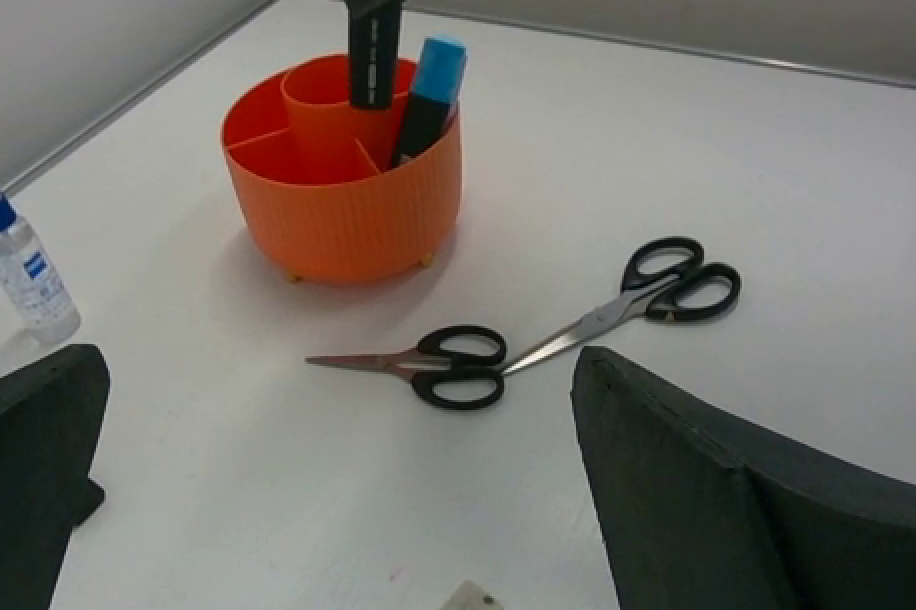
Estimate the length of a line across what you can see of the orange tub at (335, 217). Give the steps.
Physical size ≈ 14.0 cm
Edges: (314, 61), (386, 276)
Apparent size = √((386 − 314)² + (276 − 61)²) = 227 px
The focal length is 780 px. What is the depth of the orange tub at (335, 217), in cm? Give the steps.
Distance = focal length × physical size ÷ apparent size = 780 × 14.0 ÷ 227 = 48.1 cm
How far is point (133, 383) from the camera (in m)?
0.47
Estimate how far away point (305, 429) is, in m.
0.43
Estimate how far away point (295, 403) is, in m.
0.44
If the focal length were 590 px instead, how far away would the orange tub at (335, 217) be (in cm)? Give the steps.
Distance = focal length × physical size ÷ apparent size = 590 × 14.0 ÷ 227 = 36.4 cm
